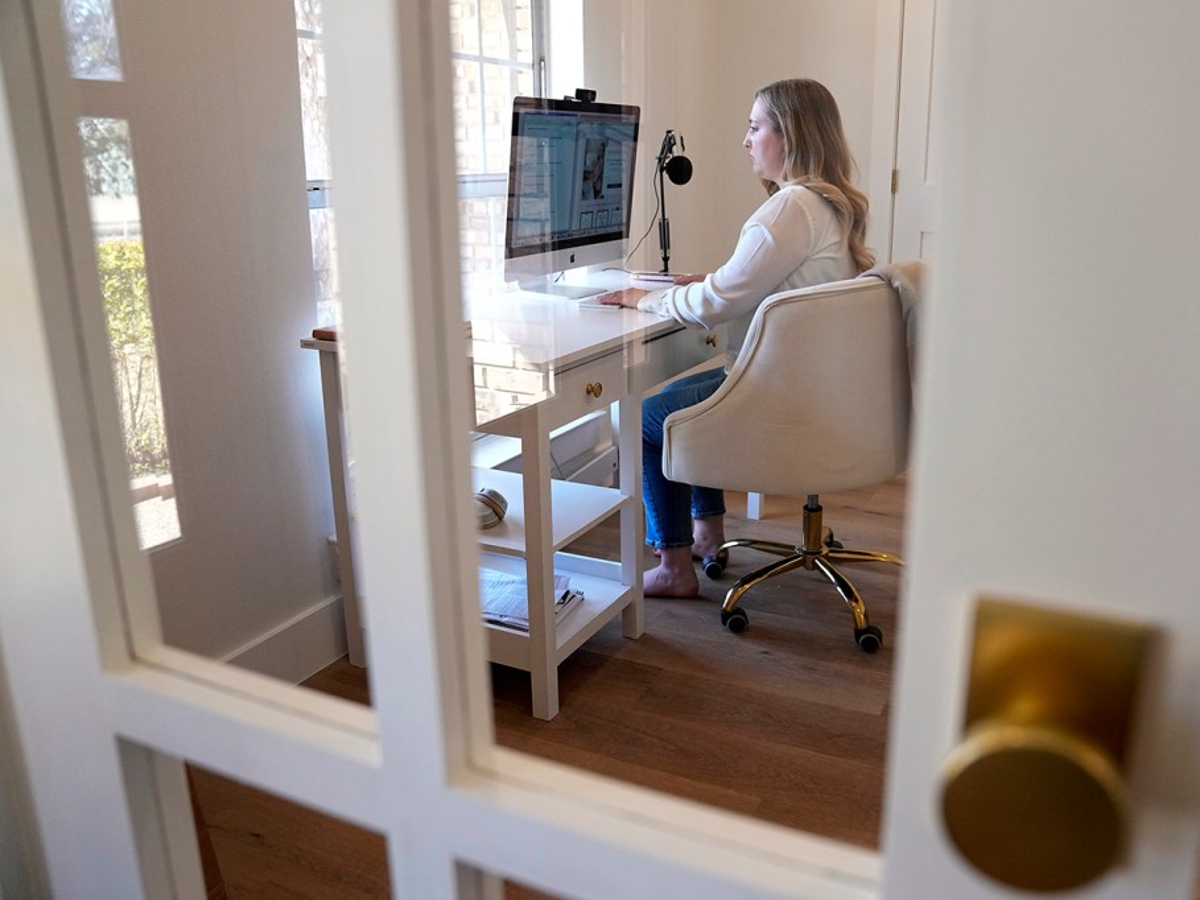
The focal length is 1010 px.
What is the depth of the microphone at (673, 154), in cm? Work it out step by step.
Edge pixels: (675, 131), (675, 185)
Actual size across the line of sight ≈ 17.2 cm
Size in the image = 185 − 131 = 54 px
Distance = focal length × actual size / size in the image = 1010 × 17.2 / 54 = 321.7 cm
